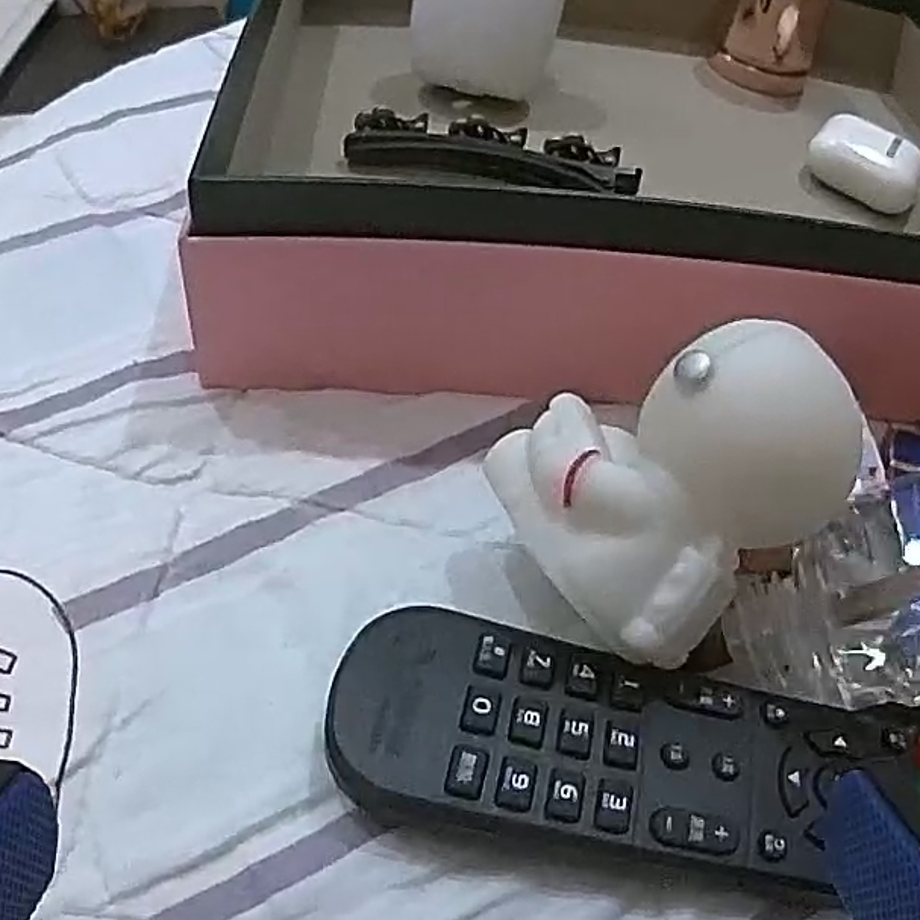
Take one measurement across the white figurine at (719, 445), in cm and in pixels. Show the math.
Real size ~ 6.5 cm
Edge pixels: (552, 583), (827, 357)
Size in the image = sqrt((827 - 552)**2 + (583 - 357)**2) = 356 px
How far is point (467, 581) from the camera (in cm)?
19.6
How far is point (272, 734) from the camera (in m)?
0.170
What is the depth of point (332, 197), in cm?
18.8
